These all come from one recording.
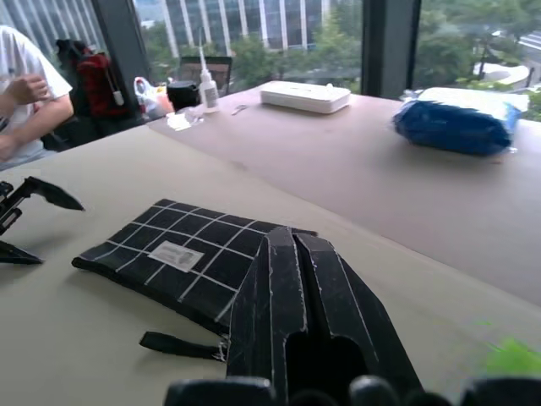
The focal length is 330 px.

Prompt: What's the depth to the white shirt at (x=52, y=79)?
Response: 38.2 inches

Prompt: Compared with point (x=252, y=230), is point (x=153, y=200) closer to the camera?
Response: no

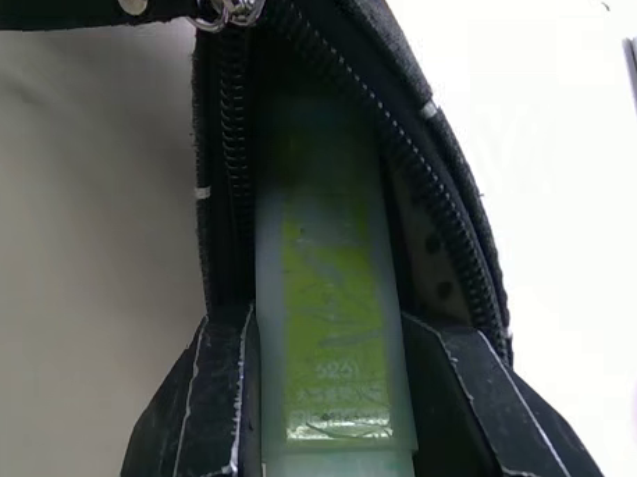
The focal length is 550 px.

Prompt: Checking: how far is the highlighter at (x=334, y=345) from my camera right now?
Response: 3.3 inches

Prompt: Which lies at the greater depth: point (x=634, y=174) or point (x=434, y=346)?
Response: point (x=634, y=174)

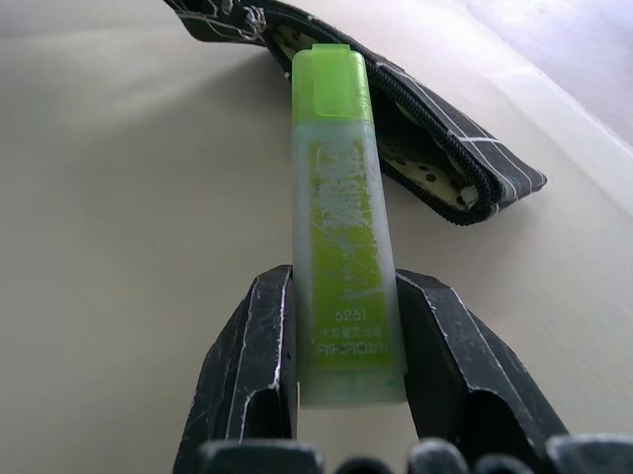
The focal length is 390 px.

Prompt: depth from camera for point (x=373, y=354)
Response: 3.0 inches

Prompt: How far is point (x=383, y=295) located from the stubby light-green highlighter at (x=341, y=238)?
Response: 0.6 inches

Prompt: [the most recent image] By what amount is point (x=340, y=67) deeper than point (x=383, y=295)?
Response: 1.4 inches

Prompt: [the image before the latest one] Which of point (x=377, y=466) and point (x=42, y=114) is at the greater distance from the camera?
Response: point (x=42, y=114)

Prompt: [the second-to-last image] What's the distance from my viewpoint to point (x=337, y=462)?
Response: 3.0 inches

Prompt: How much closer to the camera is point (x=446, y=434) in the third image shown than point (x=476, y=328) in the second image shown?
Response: 0.9 inches

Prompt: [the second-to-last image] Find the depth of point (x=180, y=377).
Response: 2.8 inches

